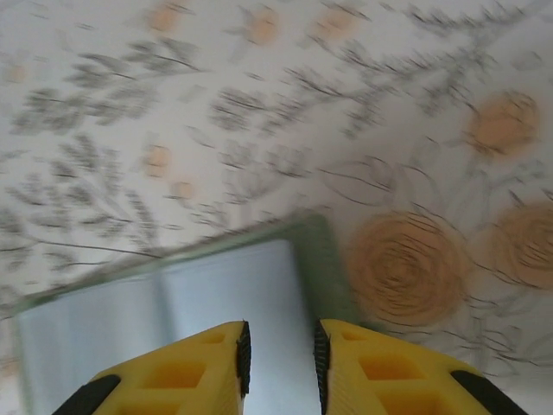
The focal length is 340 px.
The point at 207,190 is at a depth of 5.4 inches.
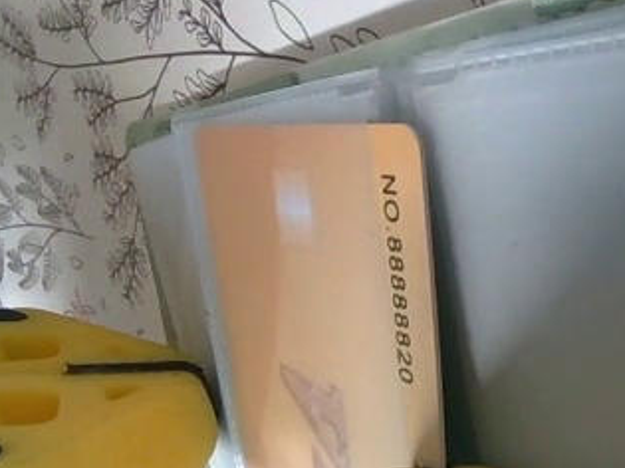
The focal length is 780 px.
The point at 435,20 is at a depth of 3.8 inches.
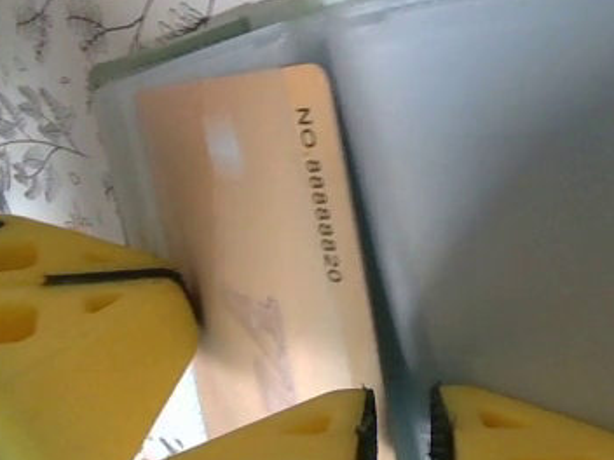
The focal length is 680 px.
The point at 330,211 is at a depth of 3.8 inches.
